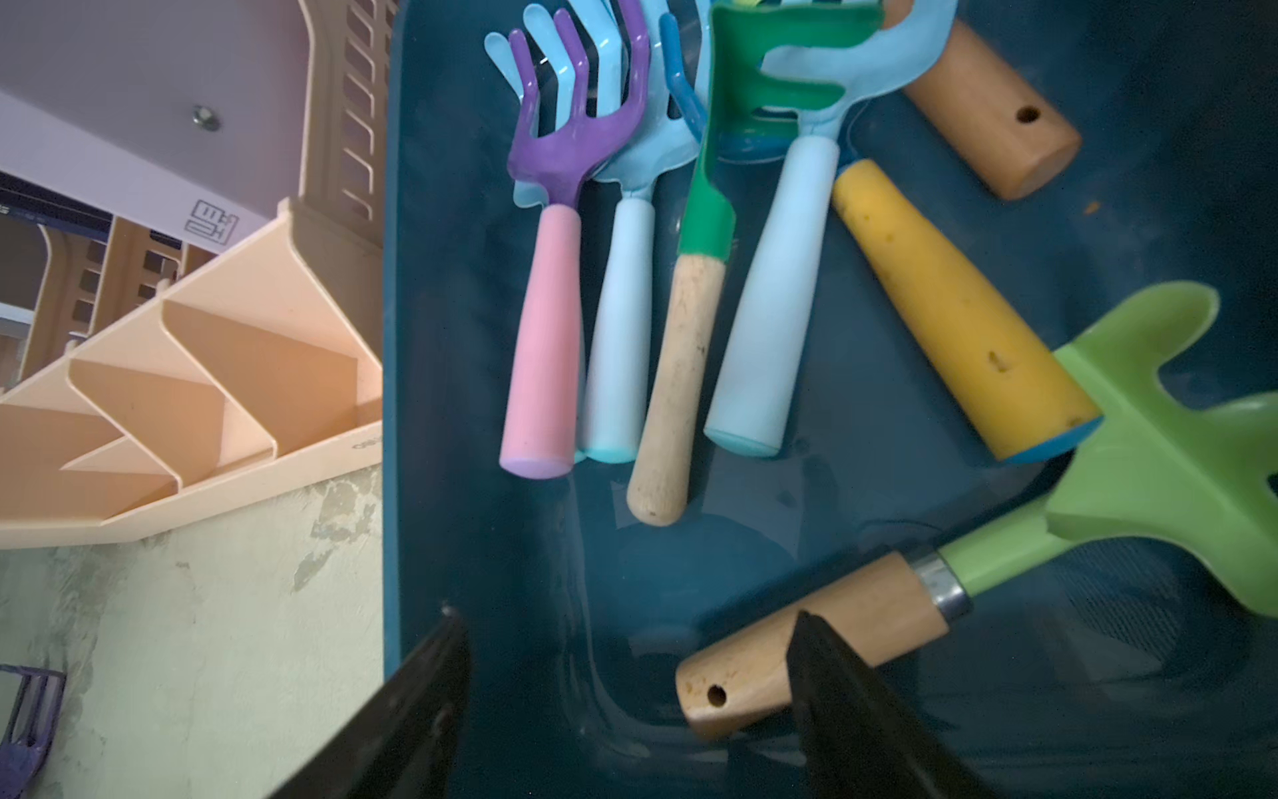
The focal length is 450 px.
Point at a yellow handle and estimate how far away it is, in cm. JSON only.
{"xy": [1022, 401], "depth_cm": 11.8}
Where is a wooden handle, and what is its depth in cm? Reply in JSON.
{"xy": [659, 481], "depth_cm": 15.7}
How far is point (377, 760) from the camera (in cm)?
6.4
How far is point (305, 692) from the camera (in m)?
0.239
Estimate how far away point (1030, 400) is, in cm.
11.7
